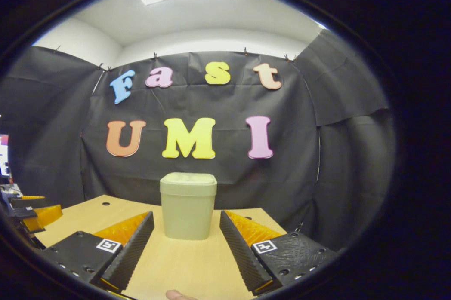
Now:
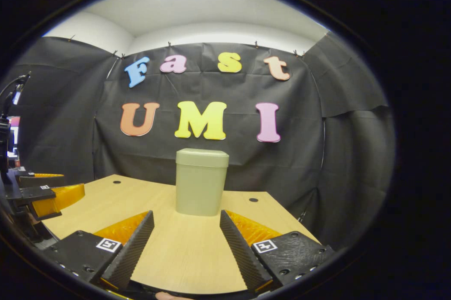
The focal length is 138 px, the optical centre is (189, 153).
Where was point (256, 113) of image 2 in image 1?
[247, 128]
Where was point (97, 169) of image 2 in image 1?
[86, 189]
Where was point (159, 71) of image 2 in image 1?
[145, 86]
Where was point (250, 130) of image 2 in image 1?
[240, 146]
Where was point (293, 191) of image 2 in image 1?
[288, 206]
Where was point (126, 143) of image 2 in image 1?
[114, 164]
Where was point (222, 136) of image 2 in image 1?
[212, 155]
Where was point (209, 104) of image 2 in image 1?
[197, 121]
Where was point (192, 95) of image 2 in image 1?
[179, 111]
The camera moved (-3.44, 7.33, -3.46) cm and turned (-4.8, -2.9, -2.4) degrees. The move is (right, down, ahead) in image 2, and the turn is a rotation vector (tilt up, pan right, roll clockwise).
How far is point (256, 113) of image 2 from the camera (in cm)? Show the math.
Same point in image 1: (247, 128)
Lens distortion: too large to triangulate
Depth by eye ≈ 81.9 cm
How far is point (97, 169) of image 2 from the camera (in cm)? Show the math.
Same point in image 1: (86, 189)
Lens distortion: too large to triangulate
Depth by eye ≈ 101.0 cm
